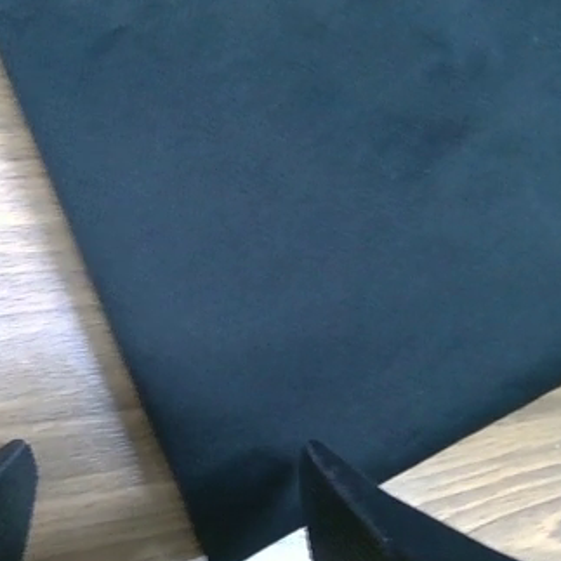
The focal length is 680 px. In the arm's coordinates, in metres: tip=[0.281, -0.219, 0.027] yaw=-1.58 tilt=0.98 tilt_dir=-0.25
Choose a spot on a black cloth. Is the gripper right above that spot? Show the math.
Black cloth: pixel (382, 190)
Spot straight below the gripper: (145, 455)
Offset right in the picture ~ 0.063 m
Offset up in the picture ~ 0.070 m
Picture right, in the arm's axes = (cos(yaw), sin(yaw)) = (cos(-1.58), sin(-1.58)) = (-0.009, -1.000)
Picture up, in the arm's axes = (-sin(yaw), cos(yaw)) = (1.000, -0.009)
Move = offset right * picture right + offset up * picture up = 0.063 * (-0.009, -1.000) + 0.070 * (1.000, -0.009) = (0.069, -0.064) m
Goal = tip + move = (0.281, -0.219) + (0.069, -0.064) = (0.350, -0.283) m
Distance to move = sqrt(0.069**2 + (-0.064)**2) = 0.094 m
Lined up (within 0.02 m)? 0.094 >= 0.02, so no
